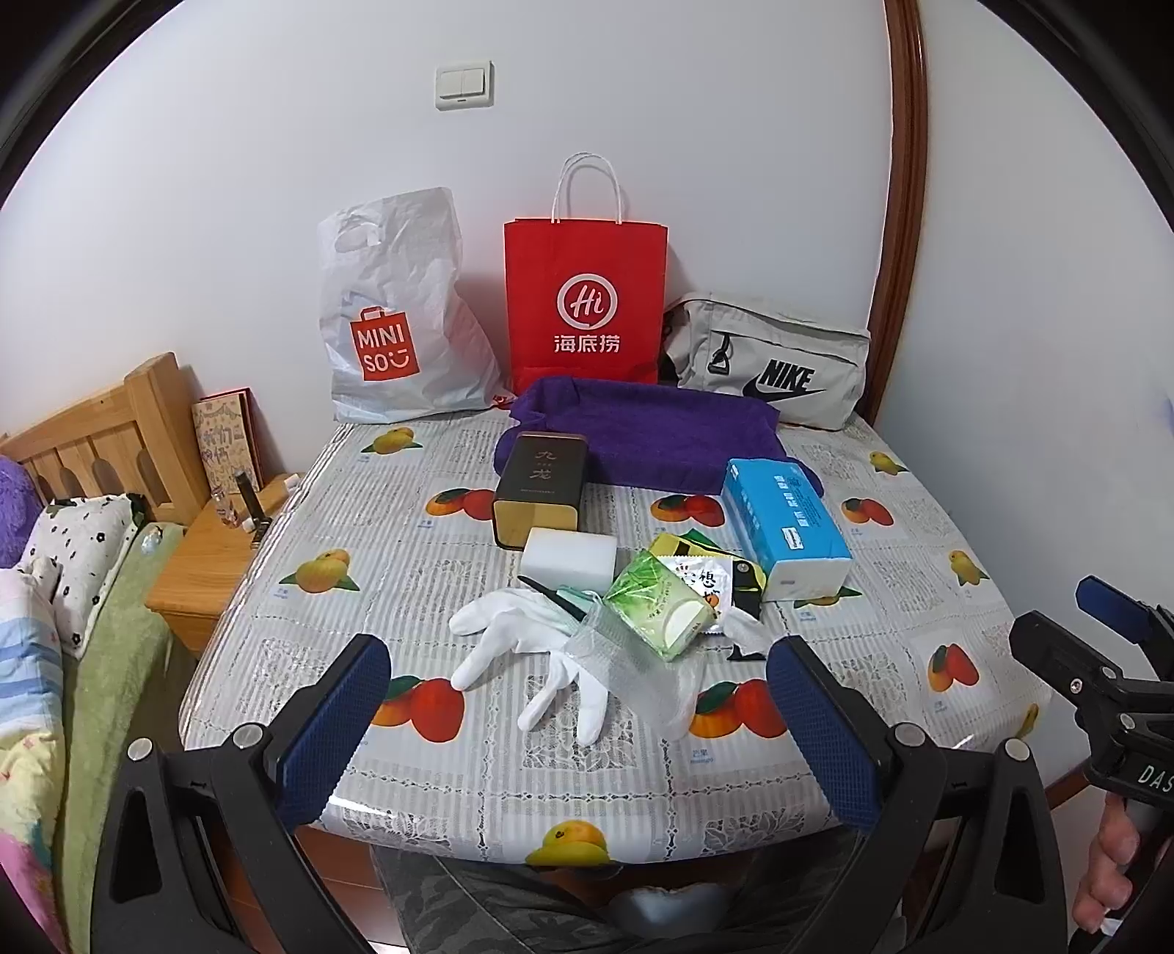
Estimate the offset from the camera to the white glove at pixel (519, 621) in mm, expressed along x right, y down, z forward.
[-45, 82, 326]

